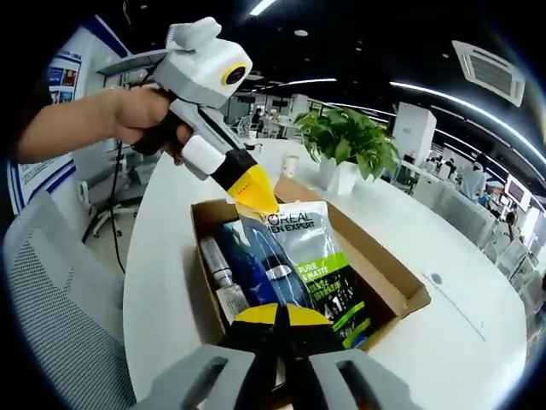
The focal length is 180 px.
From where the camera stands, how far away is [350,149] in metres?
0.46

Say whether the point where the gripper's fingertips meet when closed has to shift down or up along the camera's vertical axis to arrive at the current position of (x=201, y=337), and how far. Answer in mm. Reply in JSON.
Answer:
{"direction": "down", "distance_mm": 92}

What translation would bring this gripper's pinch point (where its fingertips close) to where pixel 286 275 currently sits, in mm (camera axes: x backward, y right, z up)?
(-8, -7, 12)

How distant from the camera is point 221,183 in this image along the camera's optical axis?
0.443 feet

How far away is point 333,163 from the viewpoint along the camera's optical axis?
0.56m

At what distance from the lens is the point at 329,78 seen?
13.237 ft

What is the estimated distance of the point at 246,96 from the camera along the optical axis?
5.28 meters

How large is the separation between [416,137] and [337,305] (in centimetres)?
567.0

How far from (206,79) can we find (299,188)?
29.4cm

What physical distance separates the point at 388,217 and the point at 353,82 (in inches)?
216.23

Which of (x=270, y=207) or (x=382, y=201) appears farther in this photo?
(x=382, y=201)

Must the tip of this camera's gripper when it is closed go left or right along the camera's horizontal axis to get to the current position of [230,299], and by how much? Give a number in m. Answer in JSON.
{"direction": "left", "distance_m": 0.063}

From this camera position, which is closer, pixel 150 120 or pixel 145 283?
pixel 150 120

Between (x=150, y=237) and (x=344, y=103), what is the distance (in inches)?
274.49

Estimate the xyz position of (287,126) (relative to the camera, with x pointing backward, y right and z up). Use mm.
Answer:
(-5492, 199, 3136)

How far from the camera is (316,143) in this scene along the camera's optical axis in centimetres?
57.9

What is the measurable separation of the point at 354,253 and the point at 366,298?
6.59 inches

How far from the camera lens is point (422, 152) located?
3708 mm

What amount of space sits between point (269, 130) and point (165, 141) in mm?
6204

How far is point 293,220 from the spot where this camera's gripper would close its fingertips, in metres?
0.07

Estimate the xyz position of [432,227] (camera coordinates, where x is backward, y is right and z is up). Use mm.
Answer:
(-541, 618, -31)

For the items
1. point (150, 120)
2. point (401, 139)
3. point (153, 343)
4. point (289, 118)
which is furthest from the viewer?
point (289, 118)

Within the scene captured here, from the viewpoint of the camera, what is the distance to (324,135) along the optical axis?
1.741 ft

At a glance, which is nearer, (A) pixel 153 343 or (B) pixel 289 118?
(A) pixel 153 343

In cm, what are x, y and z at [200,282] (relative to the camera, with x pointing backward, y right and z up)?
(-24.8, -12.4, -9.7)

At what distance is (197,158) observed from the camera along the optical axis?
4.60 inches

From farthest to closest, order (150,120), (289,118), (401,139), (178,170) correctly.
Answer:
(289,118)
(401,139)
(178,170)
(150,120)
